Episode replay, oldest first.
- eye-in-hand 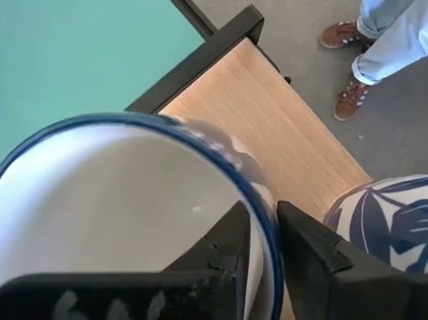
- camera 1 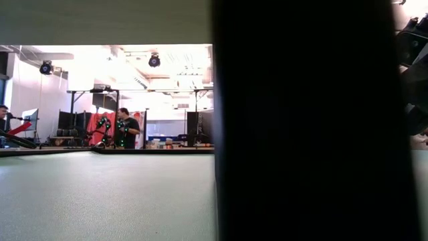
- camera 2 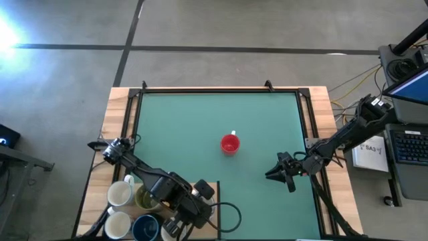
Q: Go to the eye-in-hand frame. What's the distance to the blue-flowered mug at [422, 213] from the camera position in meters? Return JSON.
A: {"estimate_m": 0.084}
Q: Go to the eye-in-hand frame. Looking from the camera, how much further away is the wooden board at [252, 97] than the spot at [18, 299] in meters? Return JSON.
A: {"estimate_m": 0.147}
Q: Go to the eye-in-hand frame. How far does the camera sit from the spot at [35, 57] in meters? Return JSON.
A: {"estimate_m": 0.346}
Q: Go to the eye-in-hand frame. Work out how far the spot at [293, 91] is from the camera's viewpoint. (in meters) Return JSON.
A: {"estimate_m": 0.182}
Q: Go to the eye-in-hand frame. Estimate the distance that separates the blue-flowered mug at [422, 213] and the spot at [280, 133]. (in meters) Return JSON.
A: {"estimate_m": 0.106}
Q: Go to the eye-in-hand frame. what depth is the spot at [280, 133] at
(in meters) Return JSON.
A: {"estimate_m": 0.182}
